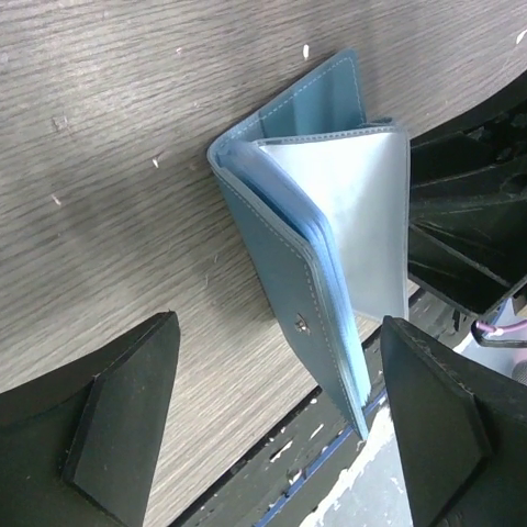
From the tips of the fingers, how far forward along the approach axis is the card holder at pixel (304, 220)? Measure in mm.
about 9 millimeters
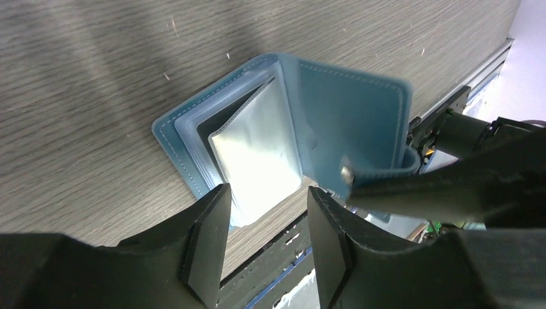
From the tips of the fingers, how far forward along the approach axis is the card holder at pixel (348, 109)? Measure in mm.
about 27 millimeters
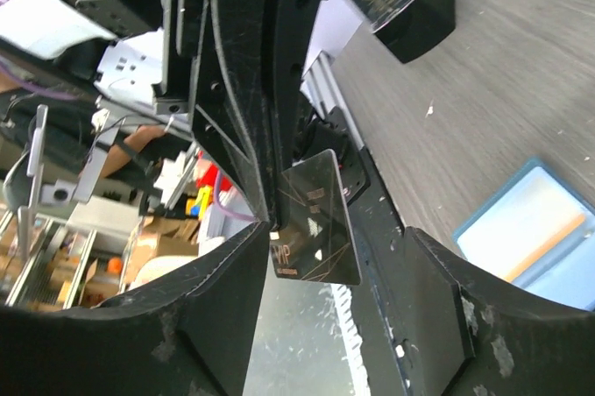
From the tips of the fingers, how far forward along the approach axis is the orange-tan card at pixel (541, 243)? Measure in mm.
about 66 millimeters
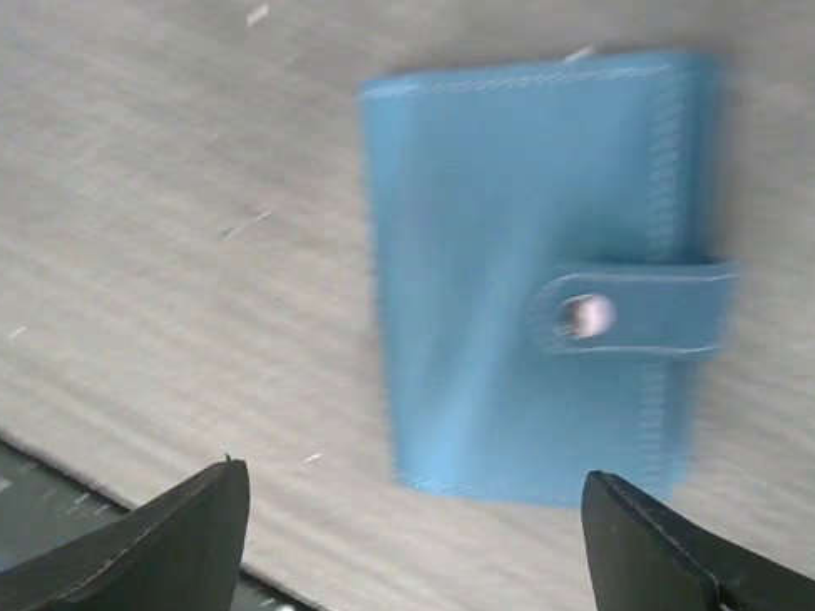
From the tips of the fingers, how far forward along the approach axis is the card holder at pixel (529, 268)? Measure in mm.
about 48 millimeters
